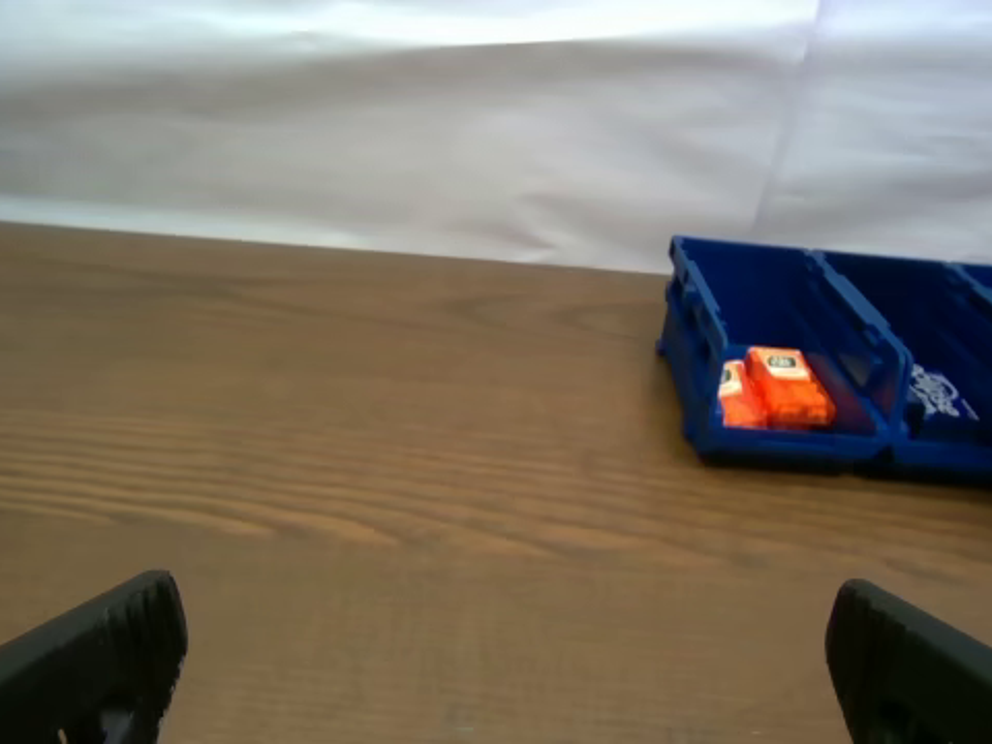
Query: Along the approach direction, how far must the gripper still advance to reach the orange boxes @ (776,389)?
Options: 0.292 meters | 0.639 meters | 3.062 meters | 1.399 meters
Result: 0.292 meters
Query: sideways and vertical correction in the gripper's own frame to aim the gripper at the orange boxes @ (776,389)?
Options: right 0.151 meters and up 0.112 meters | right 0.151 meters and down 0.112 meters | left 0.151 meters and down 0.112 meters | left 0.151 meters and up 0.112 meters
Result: right 0.151 meters and down 0.112 meters
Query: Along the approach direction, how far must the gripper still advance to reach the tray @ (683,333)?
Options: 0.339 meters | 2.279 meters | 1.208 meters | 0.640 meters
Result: 0.339 meters
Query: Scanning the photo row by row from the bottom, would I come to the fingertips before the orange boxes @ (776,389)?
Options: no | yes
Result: yes
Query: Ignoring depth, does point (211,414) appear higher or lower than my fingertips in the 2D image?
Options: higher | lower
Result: higher
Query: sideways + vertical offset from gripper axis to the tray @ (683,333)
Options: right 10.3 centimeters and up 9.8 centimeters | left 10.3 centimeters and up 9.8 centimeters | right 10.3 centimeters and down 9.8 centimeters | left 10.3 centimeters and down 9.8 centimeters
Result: right 10.3 centimeters and down 9.8 centimeters
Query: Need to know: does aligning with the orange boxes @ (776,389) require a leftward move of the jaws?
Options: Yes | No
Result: No
